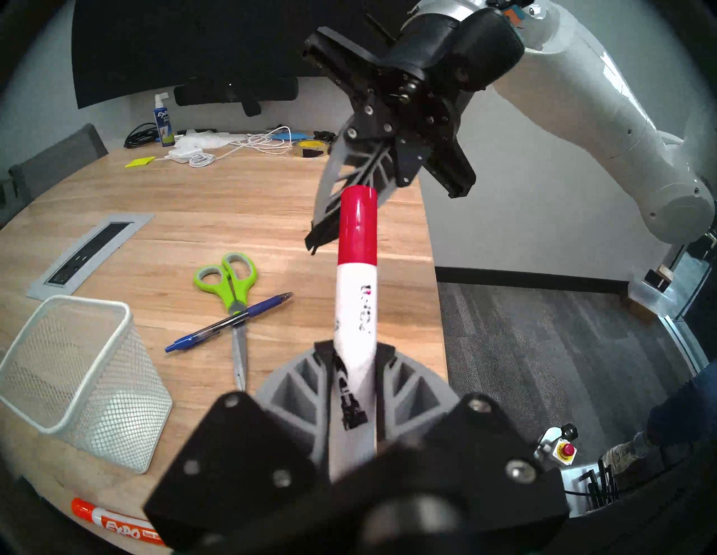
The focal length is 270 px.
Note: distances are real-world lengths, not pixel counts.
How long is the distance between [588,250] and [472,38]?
169.9 cm

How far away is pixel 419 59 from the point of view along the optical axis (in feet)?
0.464

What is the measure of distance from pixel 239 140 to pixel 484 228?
113.4cm

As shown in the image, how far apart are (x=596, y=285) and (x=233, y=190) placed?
1951 millimetres

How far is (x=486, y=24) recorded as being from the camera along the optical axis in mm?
108

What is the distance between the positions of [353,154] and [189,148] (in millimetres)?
906

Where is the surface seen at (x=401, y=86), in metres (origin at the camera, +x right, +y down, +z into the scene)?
(0.026, -0.113, 0.151)

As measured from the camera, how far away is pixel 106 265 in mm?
357

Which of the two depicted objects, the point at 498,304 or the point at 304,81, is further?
the point at 498,304

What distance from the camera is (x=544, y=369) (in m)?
1.083

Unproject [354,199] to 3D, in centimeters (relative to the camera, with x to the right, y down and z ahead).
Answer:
(-0.1, -3.4, 12.0)

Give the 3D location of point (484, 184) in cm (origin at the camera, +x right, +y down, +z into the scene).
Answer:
(55.9, -40.2, 115.0)

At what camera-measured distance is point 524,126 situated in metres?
0.980

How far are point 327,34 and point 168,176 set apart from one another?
0.696 meters

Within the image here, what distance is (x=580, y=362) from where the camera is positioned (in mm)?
1109

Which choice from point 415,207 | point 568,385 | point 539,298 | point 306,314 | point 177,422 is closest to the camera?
point 177,422

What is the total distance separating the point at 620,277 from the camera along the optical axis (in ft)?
4.625

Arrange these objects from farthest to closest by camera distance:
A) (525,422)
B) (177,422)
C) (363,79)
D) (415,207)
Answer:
(525,422), (415,207), (177,422), (363,79)

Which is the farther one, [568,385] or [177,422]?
[568,385]

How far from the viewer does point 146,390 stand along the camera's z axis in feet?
0.567

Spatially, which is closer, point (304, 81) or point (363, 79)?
point (363, 79)

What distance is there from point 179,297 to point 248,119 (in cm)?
99.9

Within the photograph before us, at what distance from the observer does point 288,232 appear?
0.443 m
